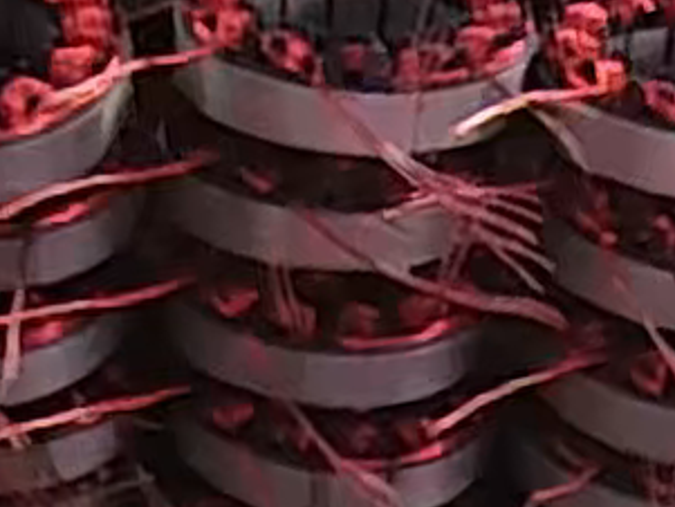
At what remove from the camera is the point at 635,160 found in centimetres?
37.4

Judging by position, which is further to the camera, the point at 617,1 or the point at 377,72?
the point at 617,1

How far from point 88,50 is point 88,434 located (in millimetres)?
103

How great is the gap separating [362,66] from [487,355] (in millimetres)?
92

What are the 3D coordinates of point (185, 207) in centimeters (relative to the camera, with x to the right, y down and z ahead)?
(-3.8, -1.1, 40.0)

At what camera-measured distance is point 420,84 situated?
14.55 inches

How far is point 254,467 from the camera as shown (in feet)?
1.32

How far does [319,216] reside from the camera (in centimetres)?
38.2

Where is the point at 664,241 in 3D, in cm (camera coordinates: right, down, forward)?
(7.8, -0.3, 38.3)

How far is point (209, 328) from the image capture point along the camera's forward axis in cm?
40.7

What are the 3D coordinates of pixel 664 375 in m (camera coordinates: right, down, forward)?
(0.078, 0.029, 0.383)

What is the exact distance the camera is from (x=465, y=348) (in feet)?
1.36

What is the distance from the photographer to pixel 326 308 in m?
0.40

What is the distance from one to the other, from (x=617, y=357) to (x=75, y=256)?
134mm

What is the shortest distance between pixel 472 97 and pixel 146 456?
5.05 inches

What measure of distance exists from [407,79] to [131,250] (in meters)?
0.09

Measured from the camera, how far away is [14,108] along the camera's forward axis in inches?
14.08

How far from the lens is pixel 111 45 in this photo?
37.6 centimetres

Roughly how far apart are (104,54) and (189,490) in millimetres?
119
